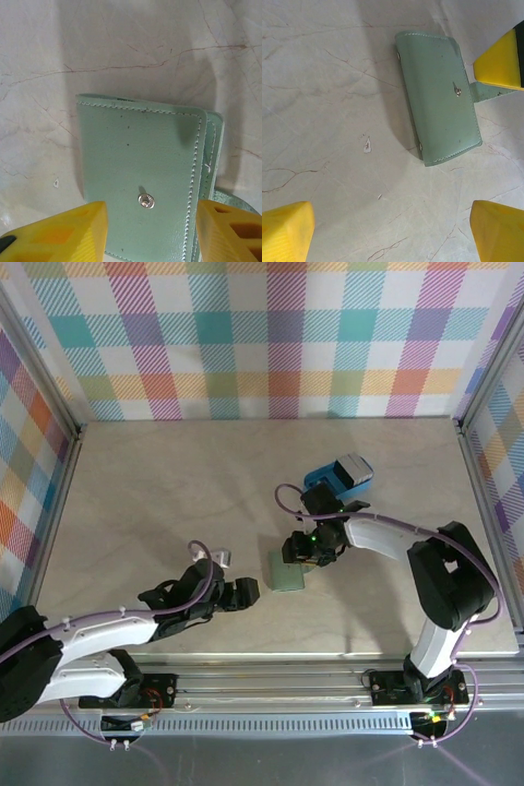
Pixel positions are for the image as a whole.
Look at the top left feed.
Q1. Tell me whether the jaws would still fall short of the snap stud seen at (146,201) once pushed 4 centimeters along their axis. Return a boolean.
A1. false

